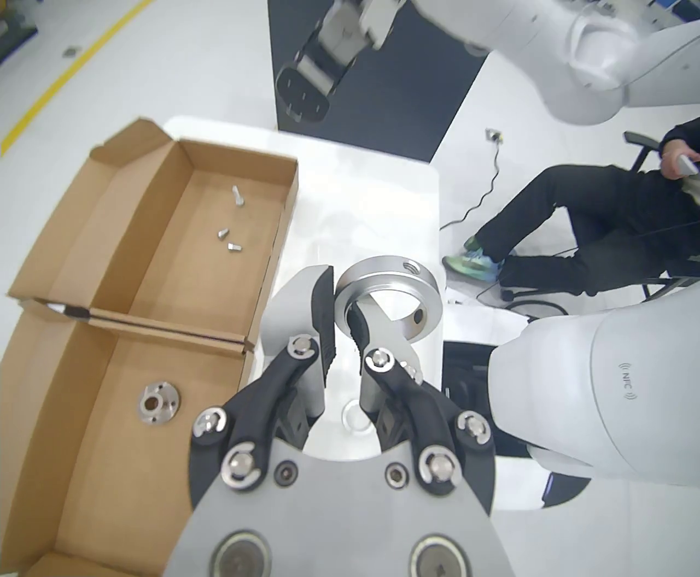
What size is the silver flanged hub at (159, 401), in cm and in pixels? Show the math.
Real size ≈ 5.5 cm
Opposite edges: (159, 382), (159, 424)
Size in pixels = 424 - 382 = 42 px
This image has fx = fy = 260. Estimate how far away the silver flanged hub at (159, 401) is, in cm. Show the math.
Depth = focal length · real size / size in pixels = 260 · 5.5 / 42 = 34.0 cm
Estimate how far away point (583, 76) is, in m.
0.294
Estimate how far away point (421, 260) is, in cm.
48.0
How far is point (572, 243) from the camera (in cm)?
149.8
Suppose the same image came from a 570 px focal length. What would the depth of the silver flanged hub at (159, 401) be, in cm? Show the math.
Depth = focal length · real size / size in pixels = 570 · 5.5 / 42 = 74.6 cm
